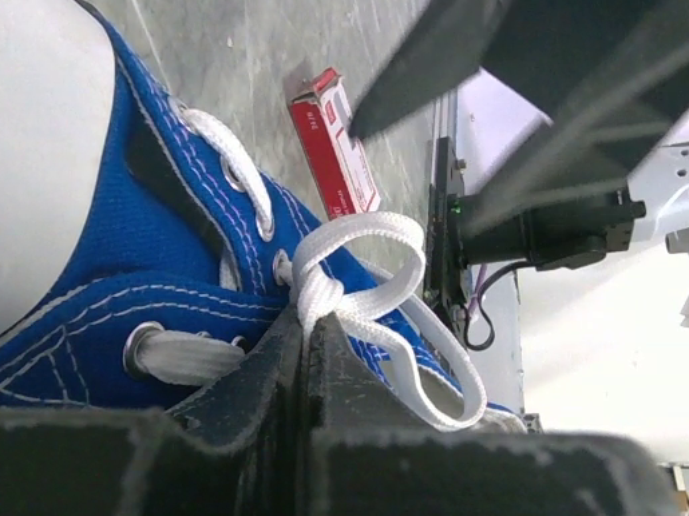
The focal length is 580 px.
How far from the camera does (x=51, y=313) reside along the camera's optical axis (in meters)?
0.079

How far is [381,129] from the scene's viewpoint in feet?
0.555

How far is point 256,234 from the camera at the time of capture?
13.1 centimetres

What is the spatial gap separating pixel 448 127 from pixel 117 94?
542mm

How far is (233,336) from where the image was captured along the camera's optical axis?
0.118 m

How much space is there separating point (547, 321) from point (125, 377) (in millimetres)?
1531

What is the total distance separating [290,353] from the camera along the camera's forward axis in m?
0.109

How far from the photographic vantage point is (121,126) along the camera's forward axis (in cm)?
9.7

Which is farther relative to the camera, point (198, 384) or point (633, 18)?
point (633, 18)

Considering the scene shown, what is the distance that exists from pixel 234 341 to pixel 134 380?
0.087 feet

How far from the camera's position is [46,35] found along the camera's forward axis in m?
0.086

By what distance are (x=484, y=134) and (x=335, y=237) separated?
71.7 centimetres

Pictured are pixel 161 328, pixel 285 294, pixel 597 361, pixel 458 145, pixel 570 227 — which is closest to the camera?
pixel 161 328

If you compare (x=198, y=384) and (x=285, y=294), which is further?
(x=285, y=294)

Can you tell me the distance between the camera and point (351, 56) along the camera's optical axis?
35.0cm

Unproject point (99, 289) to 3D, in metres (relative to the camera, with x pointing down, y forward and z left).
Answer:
(0.005, 0.085, 0.036)

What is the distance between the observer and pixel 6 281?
0.074 meters

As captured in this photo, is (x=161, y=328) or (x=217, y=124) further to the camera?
(x=217, y=124)

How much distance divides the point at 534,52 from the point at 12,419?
0.655 feet

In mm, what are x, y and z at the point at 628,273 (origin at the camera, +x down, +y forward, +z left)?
(35, 1321, -645)

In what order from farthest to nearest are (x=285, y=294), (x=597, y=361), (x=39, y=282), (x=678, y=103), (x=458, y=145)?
(x=597, y=361) > (x=458, y=145) > (x=678, y=103) > (x=285, y=294) > (x=39, y=282)

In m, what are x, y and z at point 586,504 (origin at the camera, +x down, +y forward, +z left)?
(0.013, 0.032, -0.013)

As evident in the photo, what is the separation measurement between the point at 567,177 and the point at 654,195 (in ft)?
0.978
